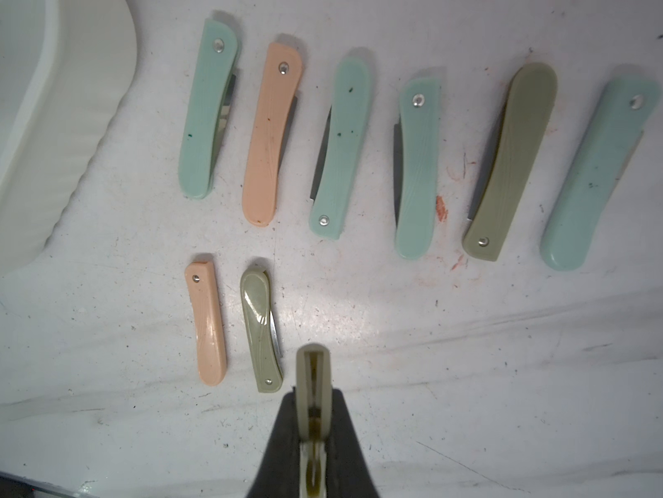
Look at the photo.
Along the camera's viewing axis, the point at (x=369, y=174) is 17.8 centimetres out.
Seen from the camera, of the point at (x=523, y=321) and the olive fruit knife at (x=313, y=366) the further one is the point at (x=523, y=321).
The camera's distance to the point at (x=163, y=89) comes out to 17.2 centimetres.
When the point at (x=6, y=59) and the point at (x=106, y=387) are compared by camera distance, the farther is the point at (x=106, y=387).
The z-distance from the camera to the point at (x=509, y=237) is 18.3 centimetres.
